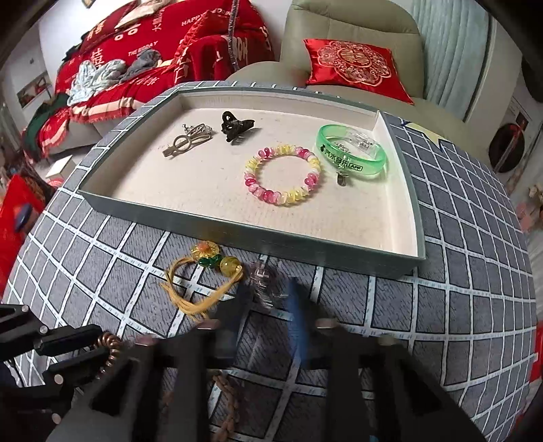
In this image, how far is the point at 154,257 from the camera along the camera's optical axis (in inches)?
5.54

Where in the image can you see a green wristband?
(353, 153)

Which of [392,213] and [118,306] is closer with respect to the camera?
[118,306]

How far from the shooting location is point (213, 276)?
133 mm

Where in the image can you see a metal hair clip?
(187, 141)

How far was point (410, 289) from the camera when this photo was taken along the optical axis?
0.406 feet

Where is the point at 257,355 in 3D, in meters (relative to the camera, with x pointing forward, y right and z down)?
(0.107, -0.005, 0.072)

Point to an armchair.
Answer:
(339, 34)

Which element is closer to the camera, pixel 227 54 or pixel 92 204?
pixel 92 204

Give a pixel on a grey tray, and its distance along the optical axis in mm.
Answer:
(305, 252), 122 mm

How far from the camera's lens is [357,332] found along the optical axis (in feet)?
0.366

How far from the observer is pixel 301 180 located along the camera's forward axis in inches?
6.82

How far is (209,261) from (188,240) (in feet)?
0.094

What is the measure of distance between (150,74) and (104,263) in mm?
1222

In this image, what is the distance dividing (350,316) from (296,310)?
0.168 feet

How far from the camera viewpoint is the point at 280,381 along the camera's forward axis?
9.8 centimetres

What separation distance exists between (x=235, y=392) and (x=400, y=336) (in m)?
0.112

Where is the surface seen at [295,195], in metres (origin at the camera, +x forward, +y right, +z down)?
(0.157, 0.023, -0.028)

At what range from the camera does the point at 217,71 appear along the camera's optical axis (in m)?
0.609

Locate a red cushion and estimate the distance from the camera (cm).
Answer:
[353, 68], 54.5 cm

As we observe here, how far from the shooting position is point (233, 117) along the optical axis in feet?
0.660

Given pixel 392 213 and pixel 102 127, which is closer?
pixel 392 213
